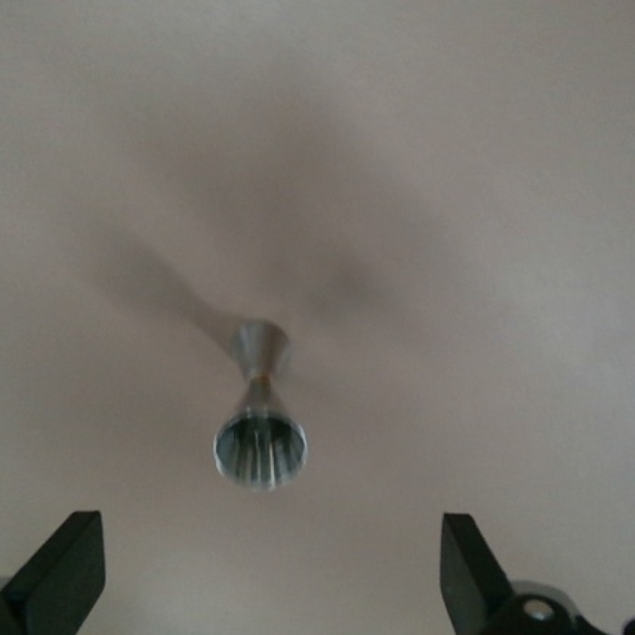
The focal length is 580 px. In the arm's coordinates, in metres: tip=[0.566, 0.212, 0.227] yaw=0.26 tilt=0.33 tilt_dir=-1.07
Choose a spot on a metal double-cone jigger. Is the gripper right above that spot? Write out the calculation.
Metal double-cone jigger: at (262, 443)
Where the gripper would land: (261, 283)
Error right in the picture ≈ -0.004 m
Error up in the picture ≈ -0.056 m
Picture right, in the arm's axes = (cos(yaw), sin(yaw)) = (cos(0.26), sin(0.26)) = (0.966, 0.257)
Picture up, in the arm's axes = (-sin(yaw), cos(yaw)) = (-0.257, 0.966)
Move = error right × picture right + error up × picture up = -0.004 × (0.966, 0.257) + (-0.056) × (-0.257, 0.966) = (0.011, -0.055) m
New position = tip + move = (0.566, 0.212) + (0.011, -0.055) = (0.577, 0.157) m
Distance to move = √(0.011² + (-0.055)²) = 0.056 m
Lined up (within 0.02 m)? 0.056 ≥ 0.02, so no
